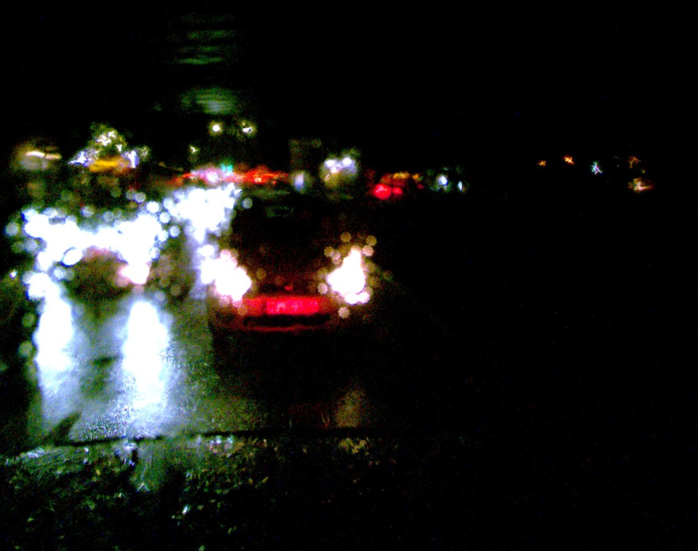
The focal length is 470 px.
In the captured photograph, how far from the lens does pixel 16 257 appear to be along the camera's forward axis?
4.24 metres

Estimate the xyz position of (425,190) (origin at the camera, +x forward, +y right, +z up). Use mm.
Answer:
(54637, 8500, 9793)

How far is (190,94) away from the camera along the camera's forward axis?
1613cm

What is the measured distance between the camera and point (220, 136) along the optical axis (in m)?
74.6

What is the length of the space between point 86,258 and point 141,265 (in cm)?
91

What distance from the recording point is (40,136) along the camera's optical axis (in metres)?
21.1

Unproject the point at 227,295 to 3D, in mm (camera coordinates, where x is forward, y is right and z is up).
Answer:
(4666, -1204, -195)

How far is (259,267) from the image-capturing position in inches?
188

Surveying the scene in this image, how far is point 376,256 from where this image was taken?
10081mm

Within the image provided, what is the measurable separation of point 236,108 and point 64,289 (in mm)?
14463

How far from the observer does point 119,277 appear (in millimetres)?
7871

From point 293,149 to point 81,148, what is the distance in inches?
1875

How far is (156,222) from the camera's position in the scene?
9004 millimetres

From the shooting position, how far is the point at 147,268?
8203mm

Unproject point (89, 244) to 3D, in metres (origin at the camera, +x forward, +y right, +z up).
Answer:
(7.62, -4.41, 0.50)

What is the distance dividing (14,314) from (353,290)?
124 inches
